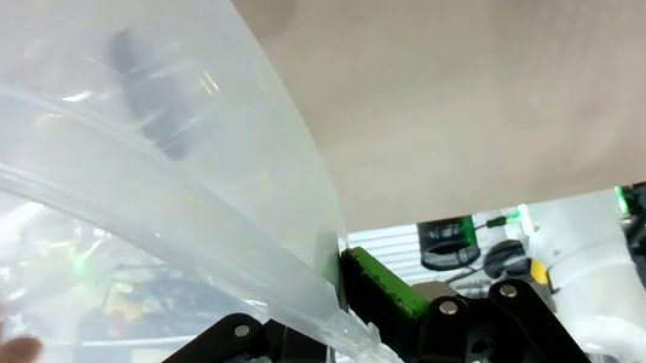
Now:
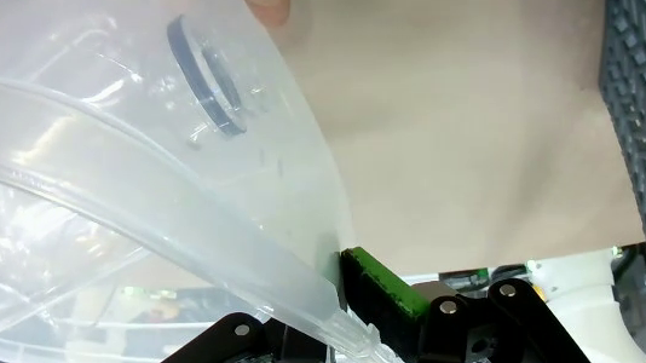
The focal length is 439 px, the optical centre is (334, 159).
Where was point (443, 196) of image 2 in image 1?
[399, 85]
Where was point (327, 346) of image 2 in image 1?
on the gripper
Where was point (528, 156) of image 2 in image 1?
[499, 16]
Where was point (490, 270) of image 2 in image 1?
[476, 221]
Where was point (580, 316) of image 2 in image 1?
[590, 280]
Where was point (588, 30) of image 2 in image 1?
out of view
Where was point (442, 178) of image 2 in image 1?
[392, 52]
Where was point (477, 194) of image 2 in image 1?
[442, 81]
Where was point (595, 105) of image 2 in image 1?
out of view
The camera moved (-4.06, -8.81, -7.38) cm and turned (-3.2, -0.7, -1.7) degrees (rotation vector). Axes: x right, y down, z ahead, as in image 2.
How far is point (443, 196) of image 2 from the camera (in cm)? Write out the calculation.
Match in image 1: (399, 85)
Lens distortion: small
With the camera's turn undone = (399, 85) rotated by (3.2, 0.7, 1.7) degrees = (408, 61)
Disparity in y = 61 − 196 = -135 px
Pixels from centre = 61 − 159 = -98 px
Depth = (focal length × move down − pixels from centre × move ahead) ÷ disparity = (439 × (-8.81) − (-98) × (-7.38)) ÷ (-135) = (-3867.59 − 723.24) ÷ (-135) = -4590.83 ÷ (-135) = 34.0 cm
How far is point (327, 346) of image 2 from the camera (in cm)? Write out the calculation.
Match in image 1: it moves with the camera, so can't triangulate
Estimated depth ≈ 9.7 cm
